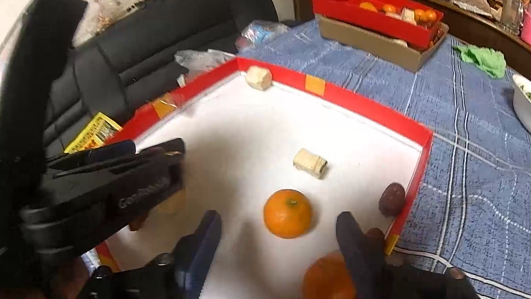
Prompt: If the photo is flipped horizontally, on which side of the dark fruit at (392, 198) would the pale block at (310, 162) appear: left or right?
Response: right

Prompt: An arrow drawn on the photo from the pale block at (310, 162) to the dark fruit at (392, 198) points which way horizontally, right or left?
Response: right

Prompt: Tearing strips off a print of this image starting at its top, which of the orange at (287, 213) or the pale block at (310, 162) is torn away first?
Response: the pale block

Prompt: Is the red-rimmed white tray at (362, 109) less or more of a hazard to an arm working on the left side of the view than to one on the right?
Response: less

